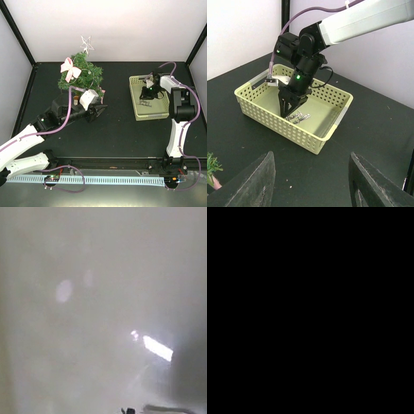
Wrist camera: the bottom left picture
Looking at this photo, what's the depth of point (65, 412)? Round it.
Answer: 0.13 metres
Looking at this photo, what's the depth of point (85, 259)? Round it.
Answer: 0.11 metres
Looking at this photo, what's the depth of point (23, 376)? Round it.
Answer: 0.13 metres
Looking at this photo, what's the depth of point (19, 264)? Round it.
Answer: 0.12 metres
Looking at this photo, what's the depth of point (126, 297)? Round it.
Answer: 0.10 metres
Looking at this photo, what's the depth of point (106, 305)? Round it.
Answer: 0.11 metres
